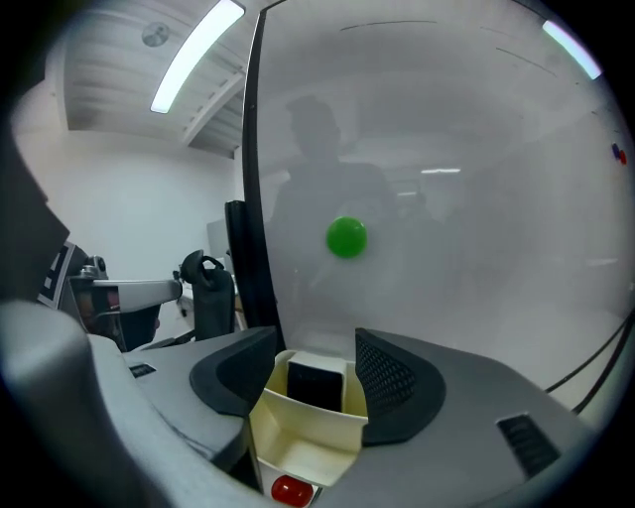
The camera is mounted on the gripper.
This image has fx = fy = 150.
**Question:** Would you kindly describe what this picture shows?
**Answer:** A grey gripper holds a cream-coloured container in front of a large whiteboard with a round green object on it, with robotic equipment and a bright room to the left.

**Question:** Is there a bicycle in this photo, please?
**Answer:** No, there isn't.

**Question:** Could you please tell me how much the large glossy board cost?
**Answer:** Sorry, the photo can't show that.

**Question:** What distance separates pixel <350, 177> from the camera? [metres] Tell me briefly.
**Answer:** 0.102 m.

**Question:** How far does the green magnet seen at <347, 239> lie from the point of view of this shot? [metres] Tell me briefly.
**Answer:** 0.101 m or so.

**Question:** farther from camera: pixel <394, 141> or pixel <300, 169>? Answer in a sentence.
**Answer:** I think pixel <300, 169>.

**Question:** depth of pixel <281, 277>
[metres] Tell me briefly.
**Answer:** Looks like 0.136 m.

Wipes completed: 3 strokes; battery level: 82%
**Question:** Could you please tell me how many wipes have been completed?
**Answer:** 3 strokes.

